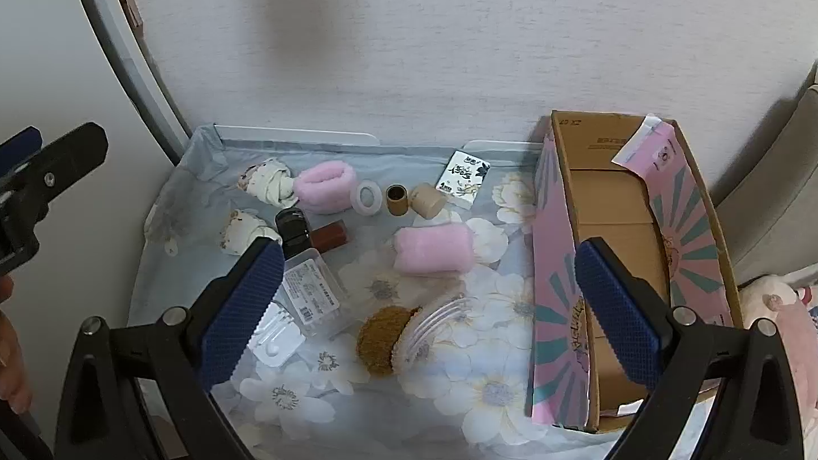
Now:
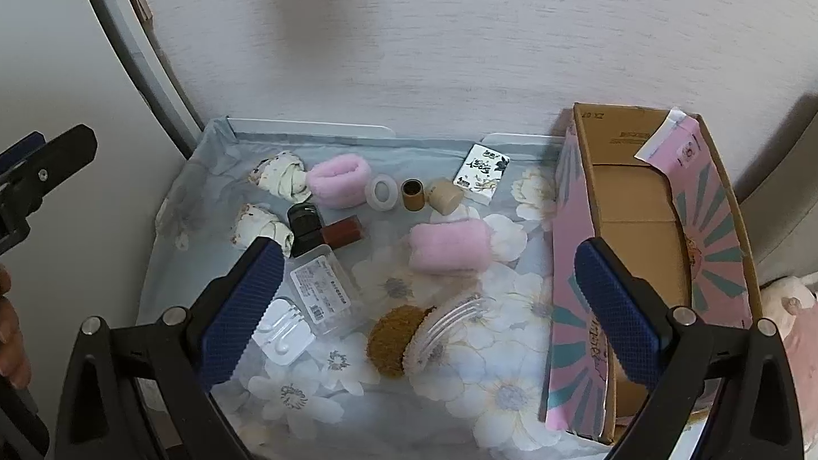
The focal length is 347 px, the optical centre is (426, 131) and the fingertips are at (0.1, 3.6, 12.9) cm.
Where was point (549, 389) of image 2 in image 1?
[533, 385]
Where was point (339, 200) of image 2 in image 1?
[326, 205]
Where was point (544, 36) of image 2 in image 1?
[525, 47]
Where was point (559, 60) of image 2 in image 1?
[539, 70]
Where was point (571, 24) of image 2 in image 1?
[550, 35]
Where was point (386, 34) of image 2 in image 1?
[373, 45]
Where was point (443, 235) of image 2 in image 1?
[427, 238]
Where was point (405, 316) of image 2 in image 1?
[392, 316]
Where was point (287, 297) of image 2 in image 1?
[276, 300]
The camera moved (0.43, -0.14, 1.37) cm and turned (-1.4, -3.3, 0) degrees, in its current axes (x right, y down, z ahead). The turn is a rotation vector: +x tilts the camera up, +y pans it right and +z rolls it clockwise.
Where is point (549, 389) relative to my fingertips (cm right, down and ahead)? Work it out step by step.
Same point in image 1: (533, 385)
Lens distortion: too large to triangulate
Depth ≈ 23.1 cm
Right of the camera ≈ 10.8 cm
Down from the camera ≈ 22.9 cm
From the fingertips = (right, down, depth) - fingertips = (10.8, 22.9, 23.1) - (0.1, 3.6, 12.9) = (10.7, 19.3, 10.2) cm
If I closed now, would that point be between the fingertips? no
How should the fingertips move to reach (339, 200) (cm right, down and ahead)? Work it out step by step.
Same point in image 1: (326, 205)
Lens distortion: small
Without the rotation = (326, 205) rotated by (1.4, 3.3, 0) degrees = (348, 195)
Parallax in x = 348 - 339 = 9 px, too small to triangulate
Depth ≈ 35.7 cm
Right of the camera ≈ -9.3 cm
Down from the camera ≈ 7.3 cm
From the fingertips = (right, down, depth) - fingertips = (-9.3, 7.3, 35.7) - (0.1, 3.6, 12.9) = (-9.4, 3.7, 22.8) cm
If I closed now, would that point be between the fingertips? no
